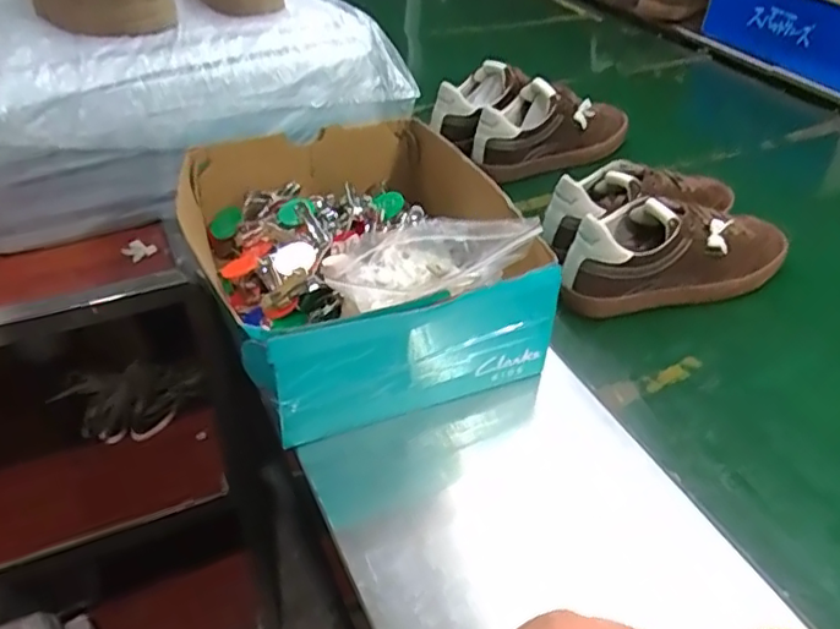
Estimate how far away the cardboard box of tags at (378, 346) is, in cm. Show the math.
Edge pixels: (238, 349), (554, 255)
Actual span ≈ 28.4 cm
Span in pixels = √((554 − 238)² + (349 − 255)²) = 330 px
Focal length ≈ 700 px
Depth = focal length × actual span ÷ span in pixels = 700 × 28.4 ÷ 330 = 60.2 cm
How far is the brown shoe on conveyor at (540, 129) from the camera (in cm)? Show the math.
Edge pixels: (470, 152), (627, 115)
Actual span ≈ 21.0 cm
Span in pixels = √((627 − 470)² + (152 − 115)²) = 161 px
Depth = focal length × actual span ÷ span in pixels = 700 × 21.0 ÷ 161 = 91.3 cm
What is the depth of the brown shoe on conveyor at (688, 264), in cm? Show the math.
Edge pixels: (562, 273), (787, 238)
Actual span ≈ 23.1 cm
Span in pixels = √((787 − 562)² + (273 − 238)²) = 228 px
Depth = focal length × actual span ÷ span in pixels = 700 × 23.1 ÷ 228 = 70.9 cm
